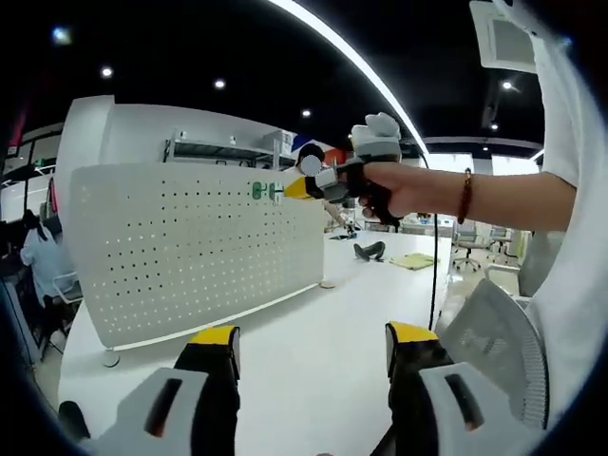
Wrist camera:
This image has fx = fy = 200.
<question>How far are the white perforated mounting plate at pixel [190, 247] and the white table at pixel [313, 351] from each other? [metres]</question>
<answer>0.328 m</answer>
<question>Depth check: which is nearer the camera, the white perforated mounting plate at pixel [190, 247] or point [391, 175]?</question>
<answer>Point [391, 175]</answer>
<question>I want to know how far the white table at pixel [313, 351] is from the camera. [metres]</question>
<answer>0.344 m</answer>
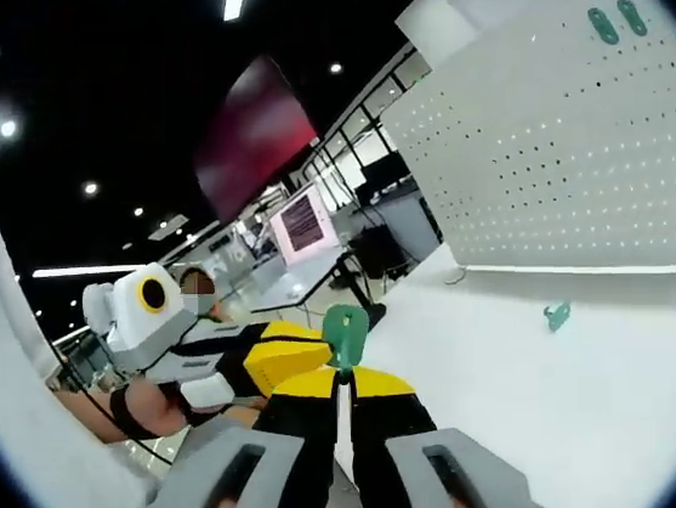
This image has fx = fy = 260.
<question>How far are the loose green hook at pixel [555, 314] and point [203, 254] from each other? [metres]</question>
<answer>5.580 m</answer>
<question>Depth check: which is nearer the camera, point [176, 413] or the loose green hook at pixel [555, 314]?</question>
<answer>Point [176, 413]</answer>
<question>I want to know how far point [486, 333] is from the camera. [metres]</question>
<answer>0.317 m</answer>
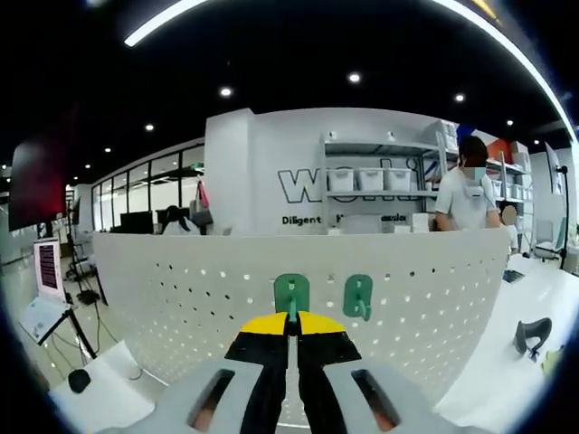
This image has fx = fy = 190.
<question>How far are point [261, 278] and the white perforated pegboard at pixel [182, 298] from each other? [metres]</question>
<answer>0.115 m</answer>
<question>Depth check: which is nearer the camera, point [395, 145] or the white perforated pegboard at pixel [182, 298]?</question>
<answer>The white perforated pegboard at pixel [182, 298]</answer>
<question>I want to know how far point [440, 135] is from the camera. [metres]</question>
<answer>1.644 m</answer>
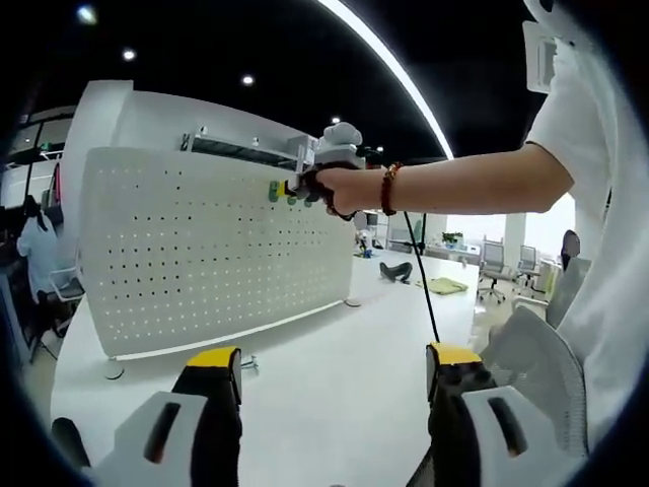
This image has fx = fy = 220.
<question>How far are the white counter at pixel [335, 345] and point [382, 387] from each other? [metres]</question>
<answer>0.157 m</answer>
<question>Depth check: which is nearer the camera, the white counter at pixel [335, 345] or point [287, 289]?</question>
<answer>The white counter at pixel [335, 345]</answer>
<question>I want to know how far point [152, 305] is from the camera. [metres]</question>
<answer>0.271 m</answer>
